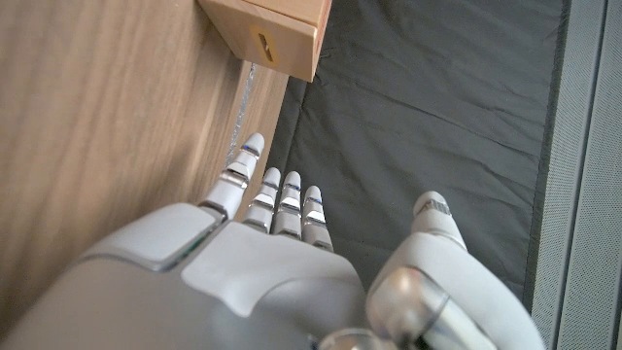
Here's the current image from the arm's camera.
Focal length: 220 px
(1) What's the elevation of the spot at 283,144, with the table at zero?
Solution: 2.5 centimetres
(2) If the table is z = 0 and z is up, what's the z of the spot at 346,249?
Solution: 25.6 centimetres
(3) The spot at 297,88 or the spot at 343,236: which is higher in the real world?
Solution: the spot at 343,236
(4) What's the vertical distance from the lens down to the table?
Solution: 10.7 centimetres
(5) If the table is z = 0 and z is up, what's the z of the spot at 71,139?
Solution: 0.0 centimetres
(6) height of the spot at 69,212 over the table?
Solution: 0.0 centimetres
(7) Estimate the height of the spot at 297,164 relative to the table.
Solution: 7.5 centimetres
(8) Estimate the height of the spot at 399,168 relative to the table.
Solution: 35.5 centimetres
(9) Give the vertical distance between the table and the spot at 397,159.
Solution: 34.2 centimetres
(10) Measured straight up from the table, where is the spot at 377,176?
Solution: 29.7 centimetres
